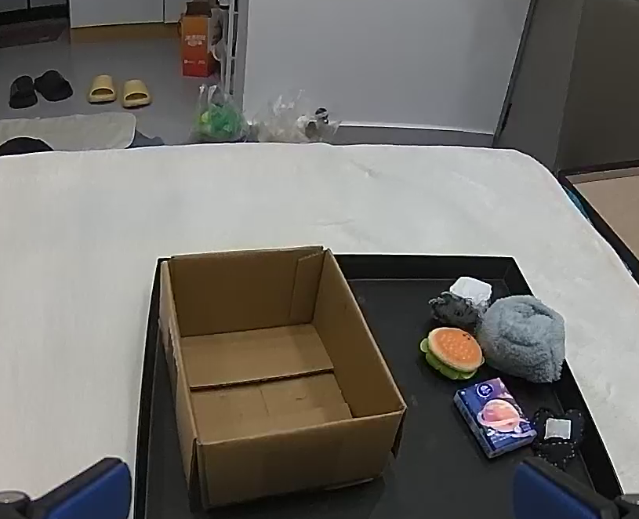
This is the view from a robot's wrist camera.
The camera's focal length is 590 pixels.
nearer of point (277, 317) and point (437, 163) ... point (277, 317)
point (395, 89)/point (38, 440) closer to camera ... point (38, 440)
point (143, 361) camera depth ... 45.9 cm
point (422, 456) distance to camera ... 44.0 cm
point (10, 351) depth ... 48.2 cm
